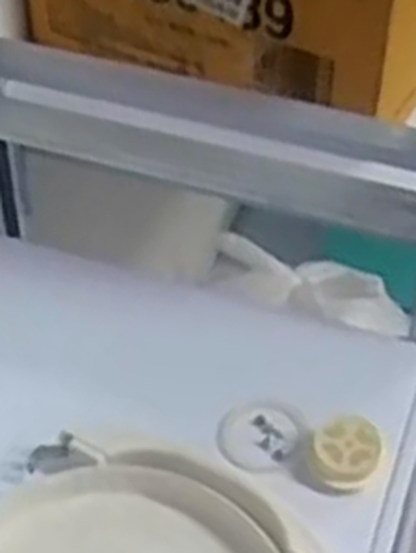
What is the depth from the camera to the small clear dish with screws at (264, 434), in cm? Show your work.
Opposite edges: (218, 437), (301, 437)
Physical size across the view ≈ 5.3 cm
Apparent size = 301 - 218 = 83 px
Focal length ≈ 1190 px
Depth = focal length * physical size / apparent size = 1190 * 5.3 / 83 = 76.0 cm
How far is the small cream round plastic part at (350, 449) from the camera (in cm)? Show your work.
Opposite edges: (345, 414), (345, 492)
Physical size across the view ≈ 4.7 cm
Apparent size = 492 - 414 = 78 px
Depth = focal length * physical size / apparent size = 1190 * 4.7 / 78 = 71.7 cm
